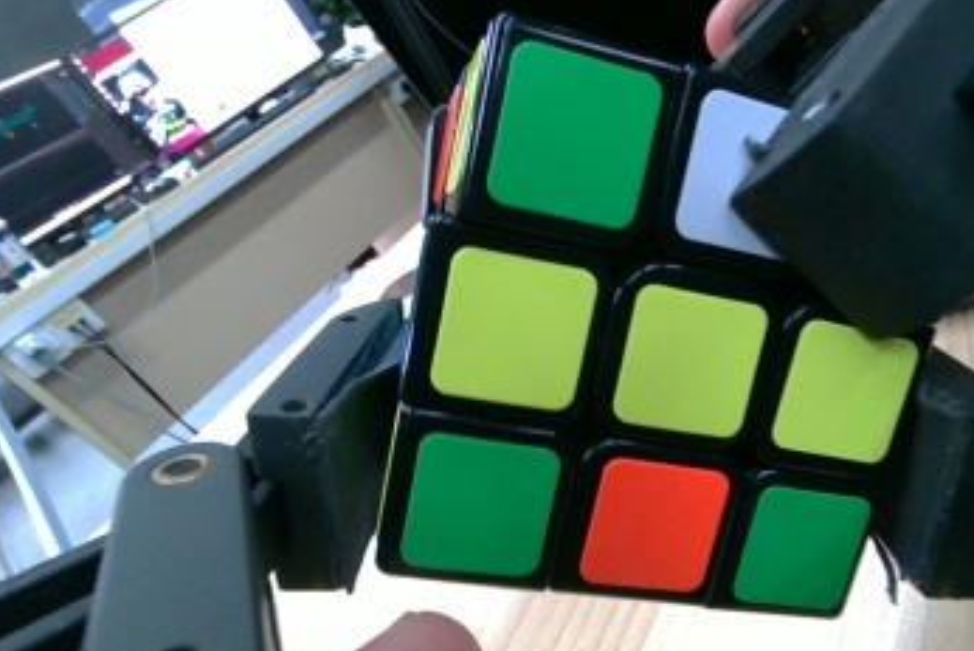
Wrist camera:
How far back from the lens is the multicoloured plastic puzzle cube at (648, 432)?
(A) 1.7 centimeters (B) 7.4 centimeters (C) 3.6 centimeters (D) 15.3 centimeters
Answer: (B)
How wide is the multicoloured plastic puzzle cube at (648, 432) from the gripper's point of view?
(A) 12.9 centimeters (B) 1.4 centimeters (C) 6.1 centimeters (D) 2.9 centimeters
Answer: (C)
